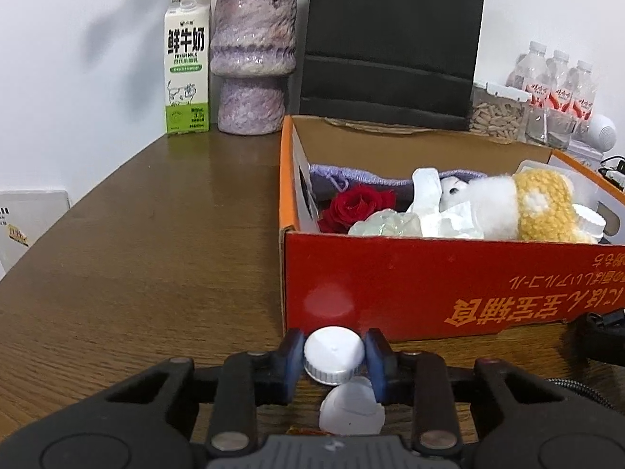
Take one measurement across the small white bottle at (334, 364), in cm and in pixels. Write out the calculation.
Physical span ≈ 2.5 cm
Endpoints: (334, 326), (334, 386)
Span in the image = 386 − 326 = 60 px
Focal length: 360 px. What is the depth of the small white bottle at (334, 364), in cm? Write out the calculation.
Depth = focal length × physical span / span in the image = 360 × 2.5 / 60 = 15.0 cm
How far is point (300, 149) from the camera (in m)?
0.33
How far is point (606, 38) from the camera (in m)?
0.48
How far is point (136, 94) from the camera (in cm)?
56.7
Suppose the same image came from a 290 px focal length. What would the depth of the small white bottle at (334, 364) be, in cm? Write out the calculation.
Depth = focal length × physical span / span in the image = 290 × 2.5 / 60 = 12.1 cm
